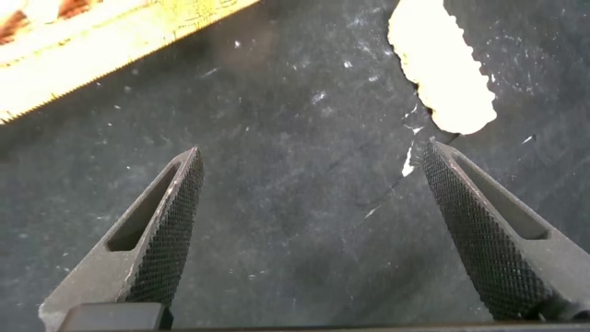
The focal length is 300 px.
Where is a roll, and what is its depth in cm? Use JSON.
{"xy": [442, 69], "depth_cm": 29.2}
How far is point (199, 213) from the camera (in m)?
0.25
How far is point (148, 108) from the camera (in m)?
0.25
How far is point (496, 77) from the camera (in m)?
0.33
